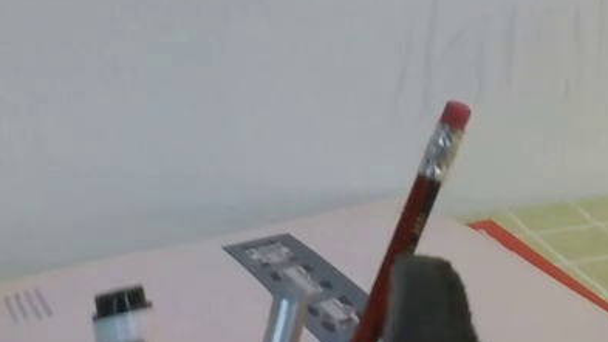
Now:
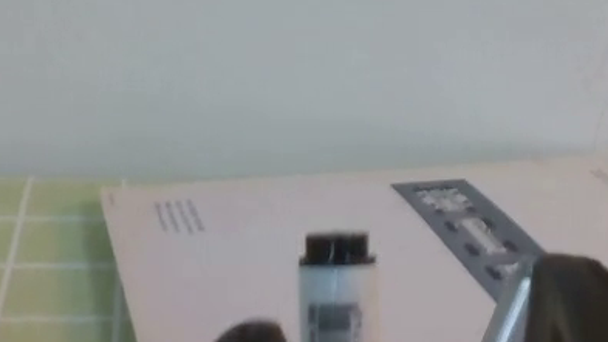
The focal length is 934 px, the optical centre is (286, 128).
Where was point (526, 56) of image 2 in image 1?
[326, 118]
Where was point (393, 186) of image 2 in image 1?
[224, 248]
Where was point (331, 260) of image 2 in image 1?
[115, 310]
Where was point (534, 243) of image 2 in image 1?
[347, 279]
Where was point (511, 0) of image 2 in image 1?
[304, 72]
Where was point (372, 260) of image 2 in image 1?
[149, 304]
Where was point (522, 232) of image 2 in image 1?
[336, 272]
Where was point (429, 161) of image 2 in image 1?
[257, 221]
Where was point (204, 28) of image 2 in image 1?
[34, 130]
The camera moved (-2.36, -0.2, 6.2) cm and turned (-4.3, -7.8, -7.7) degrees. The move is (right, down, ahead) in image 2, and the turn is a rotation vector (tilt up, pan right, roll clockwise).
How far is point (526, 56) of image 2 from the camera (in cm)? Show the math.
Match in image 1: (326, 118)
Lens distortion: small
Without the rotation = (326, 118) rotated by (4.3, 7.8, 7.7) degrees = (461, 61)
Disparity in x = 461 - 526 = -65 px
Pixels from centre = 461 - 286 = 175 px
Depth = (focal length * move right - pixels from centre * move ahead) / disparity = (934 * (-2.36) - 175 * 6.2) / (-65) = (-2204.24 - 1085) / (-65) = -3289.24 / (-65) = 50.6 cm
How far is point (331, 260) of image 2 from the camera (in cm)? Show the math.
Match in image 1: (115, 310)
Lens distortion: small
Without the rotation = (115, 310) rotated by (4.3, 7.8, 7.7) degrees = (227, 220)
Disparity in x = 227 - 331 = -104 px
Pixels from centre = 227 - 286 = -59 px
Depth = (focal length * move right - pixels from centre * move ahead) / disparity = (934 * (-2.36) - (-59) * 6.2) / (-104) = (-2204.24 - (-365.8)) / (-104) = -1838.44 / (-104) = 17.7 cm
